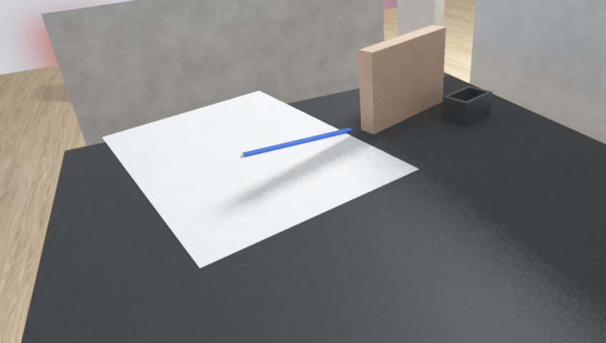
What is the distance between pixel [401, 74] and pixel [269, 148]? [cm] Approx. 27 cm
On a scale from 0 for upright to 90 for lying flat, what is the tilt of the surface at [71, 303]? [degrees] Approx. 90°
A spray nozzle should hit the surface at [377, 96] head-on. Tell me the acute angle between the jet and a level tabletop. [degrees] Approx. 0°
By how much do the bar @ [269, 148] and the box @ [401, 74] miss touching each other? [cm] Approx. 2 cm
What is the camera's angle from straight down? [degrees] Approx. 61°
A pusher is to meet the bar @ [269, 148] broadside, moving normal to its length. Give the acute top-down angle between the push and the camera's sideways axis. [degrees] Approx. 74°
